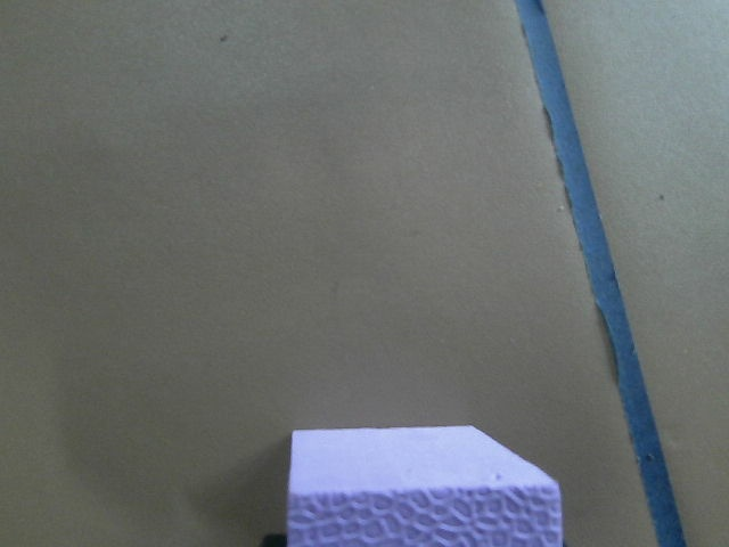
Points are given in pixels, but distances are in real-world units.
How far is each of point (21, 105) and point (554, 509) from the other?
193 mm

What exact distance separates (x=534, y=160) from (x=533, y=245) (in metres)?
0.031

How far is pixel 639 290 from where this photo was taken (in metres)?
0.188

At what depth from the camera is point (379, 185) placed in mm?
180

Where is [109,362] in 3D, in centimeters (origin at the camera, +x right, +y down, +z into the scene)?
(-8.1, 2.9, 16.6)

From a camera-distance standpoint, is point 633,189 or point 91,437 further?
point 633,189

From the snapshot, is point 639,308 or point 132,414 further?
point 639,308

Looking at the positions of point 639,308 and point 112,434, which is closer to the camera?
point 112,434

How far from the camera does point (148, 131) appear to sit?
0.567 ft

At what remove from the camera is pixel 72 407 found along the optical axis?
6.44 inches

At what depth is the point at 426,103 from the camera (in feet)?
0.605

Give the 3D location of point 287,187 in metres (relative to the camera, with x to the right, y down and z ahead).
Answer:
(-0.026, -0.028, 0.177)

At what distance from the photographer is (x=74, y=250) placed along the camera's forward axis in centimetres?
16.7

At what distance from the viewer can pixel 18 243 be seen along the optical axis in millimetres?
165

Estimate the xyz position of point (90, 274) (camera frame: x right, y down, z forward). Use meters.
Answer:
(-0.087, 0.001, 0.167)

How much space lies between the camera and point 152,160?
17.2cm

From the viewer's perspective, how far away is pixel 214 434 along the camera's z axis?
0.168 meters

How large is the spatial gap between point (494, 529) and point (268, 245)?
0.351 feet

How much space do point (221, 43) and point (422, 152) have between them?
0.077 m

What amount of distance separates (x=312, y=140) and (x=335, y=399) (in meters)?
0.087

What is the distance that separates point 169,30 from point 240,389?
0.122 m
